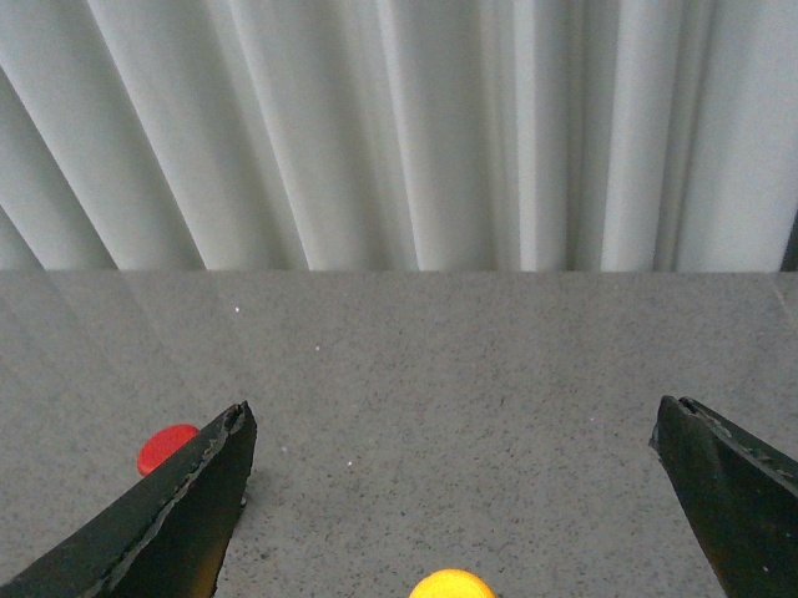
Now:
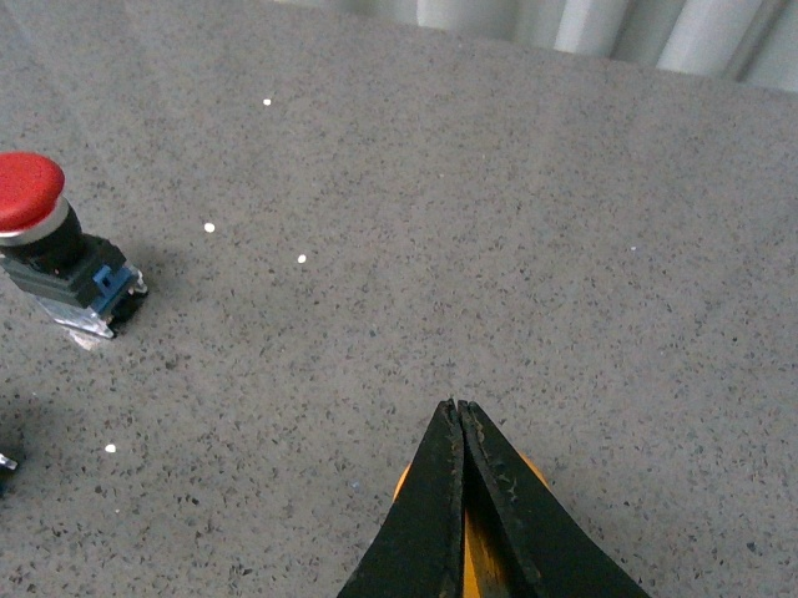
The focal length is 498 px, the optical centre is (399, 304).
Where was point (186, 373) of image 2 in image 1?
[275, 560]
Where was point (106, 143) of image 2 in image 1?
[211, 397]
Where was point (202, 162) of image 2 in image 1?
[276, 401]
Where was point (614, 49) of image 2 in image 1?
[568, 262]
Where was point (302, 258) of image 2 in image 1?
[349, 463]
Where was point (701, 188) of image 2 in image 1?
[640, 362]
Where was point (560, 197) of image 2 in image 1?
[532, 387]
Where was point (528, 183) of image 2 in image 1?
[507, 380]
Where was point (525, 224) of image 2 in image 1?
[508, 413]
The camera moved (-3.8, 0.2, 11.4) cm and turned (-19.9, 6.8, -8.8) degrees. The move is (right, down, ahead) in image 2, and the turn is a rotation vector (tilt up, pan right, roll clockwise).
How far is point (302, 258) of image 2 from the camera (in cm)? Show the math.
In image 1: (349, 463)
Lens distortion: small
With the camera's turn undone = (349, 463) rotated by (19.9, -6.8, 8.8) degrees = (281, 273)
Disparity in x = 281 − 302 = -21 px
Pixels from centre = 281 − 399 = -118 px
Depth = (focal length × move right − pixels from centre × move ahead) / disparity = (498 × (-3.8) − (-118) × 11.4) / (-21) = (-1892.4 − (-1345.2)) / (-21) = -547.2 / (-21) = 26.1 cm
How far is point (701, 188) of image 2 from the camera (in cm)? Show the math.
In image 1: (640, 362)
Lens distortion: small
With the camera's turn undone = (640, 362) rotated by (19.9, -6.8, 8.8) degrees = (574, 220)
Disparity in x = 574 − 701 = -127 px
Pixels from centre = 574 − 399 = 175 px
Depth = (focal length × move right − pixels from centre × move ahead) / disparity = (498 × (-3.8) − 175 × 11.4) / (-127) = (-1892.4 − 1995) / (-127) = -3887.4 / (-127) = 30.6 cm
